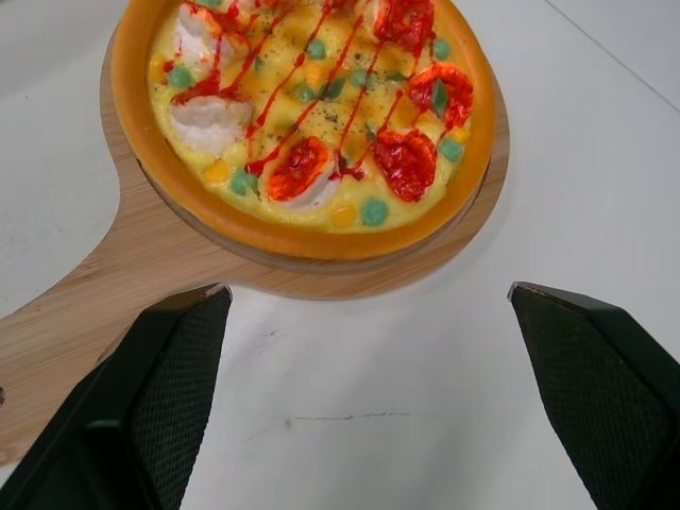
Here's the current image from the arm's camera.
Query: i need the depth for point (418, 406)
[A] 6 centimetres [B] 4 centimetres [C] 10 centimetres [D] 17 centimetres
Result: D
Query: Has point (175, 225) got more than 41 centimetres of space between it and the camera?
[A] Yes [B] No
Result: B
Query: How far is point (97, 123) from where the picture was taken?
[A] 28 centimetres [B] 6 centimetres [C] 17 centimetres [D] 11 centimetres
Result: C
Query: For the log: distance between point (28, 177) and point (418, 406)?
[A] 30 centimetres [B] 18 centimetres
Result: B
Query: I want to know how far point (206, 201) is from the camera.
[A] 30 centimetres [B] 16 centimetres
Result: B
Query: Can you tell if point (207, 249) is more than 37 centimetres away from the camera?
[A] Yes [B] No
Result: B
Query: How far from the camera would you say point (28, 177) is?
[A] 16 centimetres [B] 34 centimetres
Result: A
